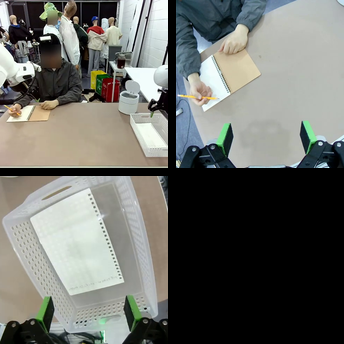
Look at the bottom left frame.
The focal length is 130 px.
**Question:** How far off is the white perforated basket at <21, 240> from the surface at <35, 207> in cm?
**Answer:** 6.7 centimeters

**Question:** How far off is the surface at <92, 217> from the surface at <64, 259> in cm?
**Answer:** 10.9 centimeters

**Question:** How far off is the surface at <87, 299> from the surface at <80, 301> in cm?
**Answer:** 2.0 centimeters

